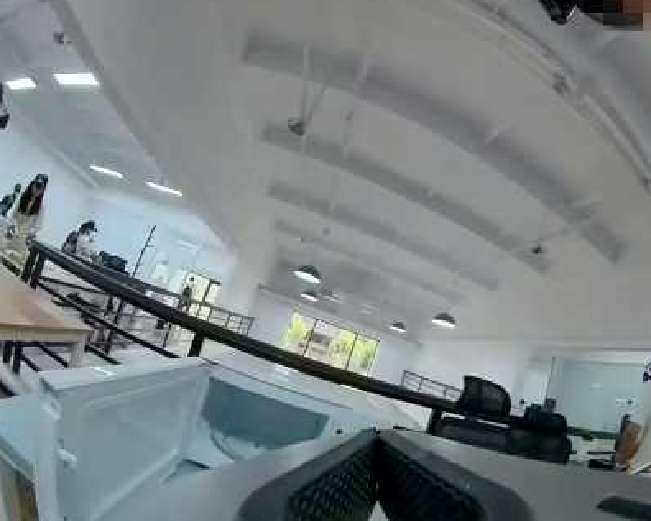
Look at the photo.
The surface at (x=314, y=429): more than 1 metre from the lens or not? nope
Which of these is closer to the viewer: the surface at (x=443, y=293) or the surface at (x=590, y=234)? the surface at (x=590, y=234)
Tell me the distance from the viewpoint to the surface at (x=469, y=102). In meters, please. 2.10 metres
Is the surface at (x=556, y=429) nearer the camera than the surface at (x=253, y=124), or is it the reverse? the surface at (x=556, y=429)
